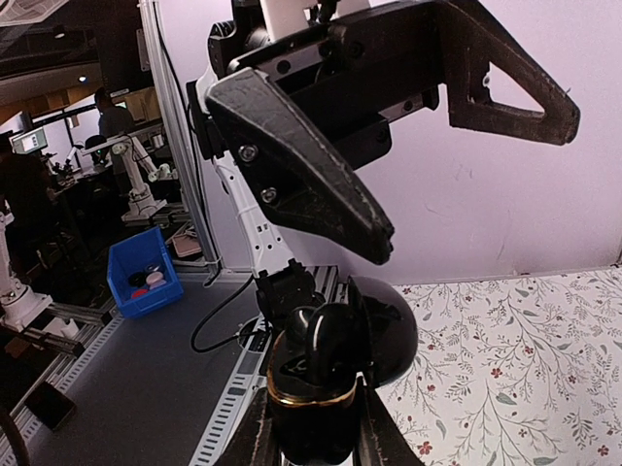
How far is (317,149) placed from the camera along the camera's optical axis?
0.083 m

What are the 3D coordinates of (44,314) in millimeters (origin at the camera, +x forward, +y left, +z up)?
(699, 752, -232)

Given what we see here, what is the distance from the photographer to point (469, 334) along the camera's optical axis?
491mm

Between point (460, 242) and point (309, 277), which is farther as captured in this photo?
point (460, 242)

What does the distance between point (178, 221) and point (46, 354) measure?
0.695 m

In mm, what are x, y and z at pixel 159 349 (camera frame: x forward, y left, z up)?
(567, 295, -230)

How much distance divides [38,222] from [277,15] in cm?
327.7

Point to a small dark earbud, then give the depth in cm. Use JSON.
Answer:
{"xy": [329, 335], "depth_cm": 7.4}

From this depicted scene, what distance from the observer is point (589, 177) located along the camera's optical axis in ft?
1.705

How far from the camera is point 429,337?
1.665ft

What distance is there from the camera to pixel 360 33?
0.116m

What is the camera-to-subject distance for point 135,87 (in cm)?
70.5

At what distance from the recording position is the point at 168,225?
117.0cm

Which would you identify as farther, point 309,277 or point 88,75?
point 88,75

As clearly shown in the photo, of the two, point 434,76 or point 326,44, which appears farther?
point 434,76

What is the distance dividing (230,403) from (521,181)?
0.661 meters

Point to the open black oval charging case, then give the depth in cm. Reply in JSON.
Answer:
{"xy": [311, 422], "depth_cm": 6.5}

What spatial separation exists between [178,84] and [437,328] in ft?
2.241

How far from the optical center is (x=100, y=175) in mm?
3070
